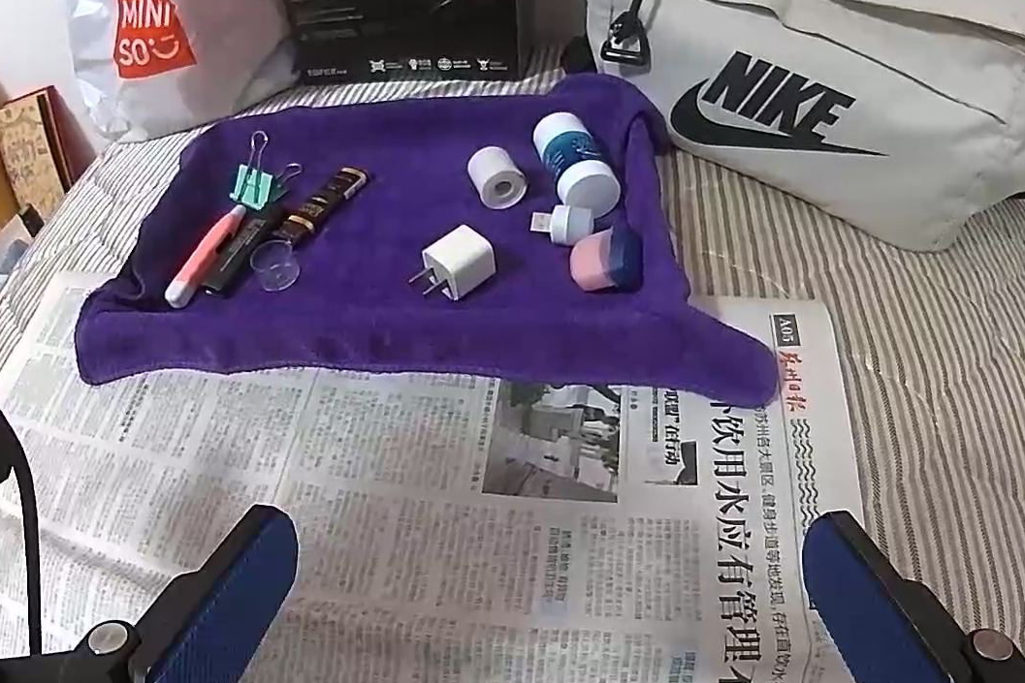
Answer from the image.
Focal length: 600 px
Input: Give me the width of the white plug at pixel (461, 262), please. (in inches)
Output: 1.3 inches
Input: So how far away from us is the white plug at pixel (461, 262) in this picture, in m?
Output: 0.307 meters
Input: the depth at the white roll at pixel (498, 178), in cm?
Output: 35.3 centimeters
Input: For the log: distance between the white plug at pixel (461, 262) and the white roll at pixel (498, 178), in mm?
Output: 75 millimeters
